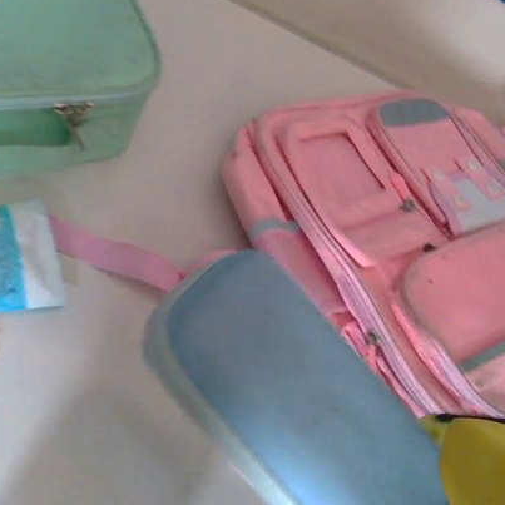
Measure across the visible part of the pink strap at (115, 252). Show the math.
Actual size ~ 2.5 cm
Edges: (109, 272), (119, 242)
Size in the image = sqrt((119 - 109)**2 + (272 - 242)**2) = 32 px
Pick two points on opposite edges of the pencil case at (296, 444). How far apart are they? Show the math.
Actual size ~ 7.5 cm
Edges: (250, 485), (375, 375)
Size in the image = sqrt((375 - 250)**2 + (485 - 375)**2) = 167 px
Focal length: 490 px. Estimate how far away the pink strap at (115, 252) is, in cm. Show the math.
Distance = focal length * actual size / size in the image = 490 * 2.5 / 32 = 38.3 cm
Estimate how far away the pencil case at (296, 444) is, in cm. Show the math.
Distance = focal length * actual size / size in the image = 490 * 7.5 / 167 = 22.0 cm
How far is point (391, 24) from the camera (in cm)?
62.5
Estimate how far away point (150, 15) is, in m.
0.54
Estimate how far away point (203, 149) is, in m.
0.48
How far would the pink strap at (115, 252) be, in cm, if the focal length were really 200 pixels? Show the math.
Distance = focal length * actual size / size in the image = 200 * 2.5 / 32 = 15.6 cm
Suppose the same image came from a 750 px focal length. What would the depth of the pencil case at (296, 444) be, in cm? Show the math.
Distance = focal length * actual size / size in the image = 750 * 7.5 / 167 = 33.7 cm
